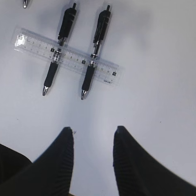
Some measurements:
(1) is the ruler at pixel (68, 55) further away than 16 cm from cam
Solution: Yes
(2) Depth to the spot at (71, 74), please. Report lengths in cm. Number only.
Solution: 31.4
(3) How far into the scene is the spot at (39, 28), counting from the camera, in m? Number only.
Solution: 0.304
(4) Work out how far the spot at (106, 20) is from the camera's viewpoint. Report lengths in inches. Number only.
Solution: 11.6
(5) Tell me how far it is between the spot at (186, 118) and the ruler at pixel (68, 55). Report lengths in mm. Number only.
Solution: 211
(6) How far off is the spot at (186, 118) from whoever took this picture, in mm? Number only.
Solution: 325
